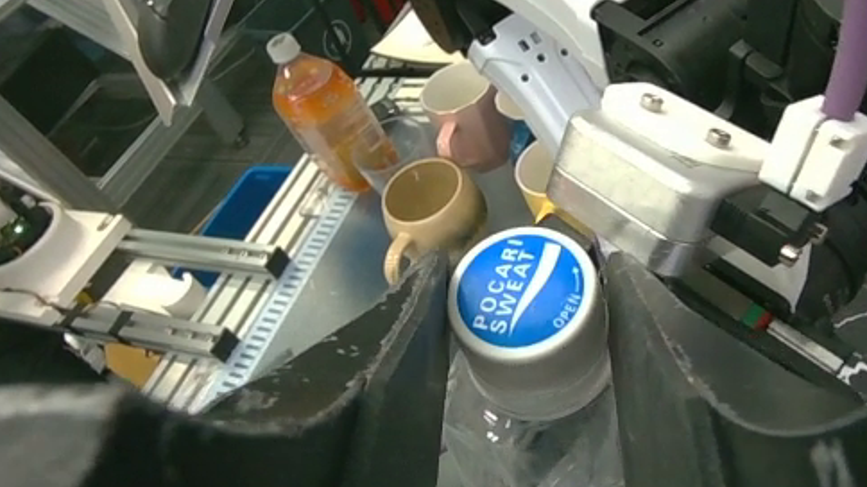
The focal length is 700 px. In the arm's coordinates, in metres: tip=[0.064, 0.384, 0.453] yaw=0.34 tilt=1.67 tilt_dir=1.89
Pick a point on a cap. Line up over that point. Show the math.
Cap: at (525, 301)
Spot straight below the gripper: (530, 261)
Offset right in the image ≈ 0.002 m
Offset up in the image ≈ -0.019 m
Image right, in the arm's axes = (cos(yaw), sin(yaw)) = (cos(0.34), sin(0.34)) = (0.943, 0.333)
Image up, in the arm's axes = (-sin(yaw), cos(yaw)) = (-0.333, 0.943)
Move = offset right · image right + offset up · image up = 0.002 · (0.943, 0.333) + (-0.019) · (-0.333, 0.943) = (0.008, -0.017) m
New position = tip + move = (0.064, 0.384) + (0.008, -0.017) = (0.072, 0.367) m
Distance to move = √(0.008² + (-0.017)²) = 0.019 m
Lined up before the move (within 0.02 m)? 0.019 < 0.02, so yes
